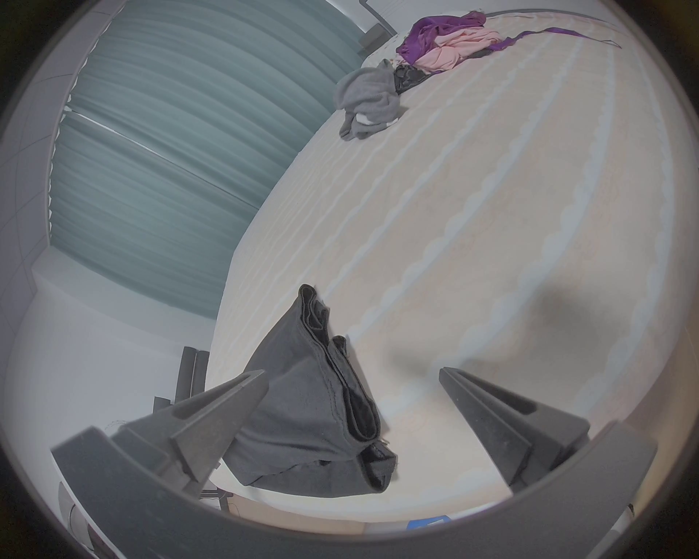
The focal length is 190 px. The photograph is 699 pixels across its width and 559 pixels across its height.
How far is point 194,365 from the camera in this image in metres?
1.633

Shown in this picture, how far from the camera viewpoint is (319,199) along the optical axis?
0.393m

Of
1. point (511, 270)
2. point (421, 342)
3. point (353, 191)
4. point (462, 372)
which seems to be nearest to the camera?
point (462, 372)

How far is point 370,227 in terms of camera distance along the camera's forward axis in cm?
22.8

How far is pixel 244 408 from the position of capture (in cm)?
6.6

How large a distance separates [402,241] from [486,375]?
13.6 centimetres

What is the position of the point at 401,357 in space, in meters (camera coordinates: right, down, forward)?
(0.041, 0.061, 0.140)

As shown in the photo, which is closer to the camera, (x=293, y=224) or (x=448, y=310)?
(x=448, y=310)

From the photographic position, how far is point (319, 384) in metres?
0.173

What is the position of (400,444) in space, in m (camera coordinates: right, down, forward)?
(0.037, 0.120, 0.108)

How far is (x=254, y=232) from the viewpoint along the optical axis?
0.907 m

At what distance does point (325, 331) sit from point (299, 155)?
3.696ft

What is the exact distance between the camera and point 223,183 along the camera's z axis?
1242mm

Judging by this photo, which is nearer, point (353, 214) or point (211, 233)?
point (353, 214)

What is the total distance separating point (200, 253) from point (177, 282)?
533 millimetres

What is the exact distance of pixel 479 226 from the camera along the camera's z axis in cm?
13.1

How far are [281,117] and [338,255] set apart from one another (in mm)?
1495

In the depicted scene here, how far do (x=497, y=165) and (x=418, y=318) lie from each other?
0.162 m

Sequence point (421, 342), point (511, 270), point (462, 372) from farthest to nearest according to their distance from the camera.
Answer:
point (421, 342)
point (511, 270)
point (462, 372)

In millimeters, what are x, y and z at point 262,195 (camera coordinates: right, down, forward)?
(-730, -711, 1422)

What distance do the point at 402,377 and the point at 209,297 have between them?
96.81 inches

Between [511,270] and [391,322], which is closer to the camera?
[511,270]

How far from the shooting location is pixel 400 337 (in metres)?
0.147
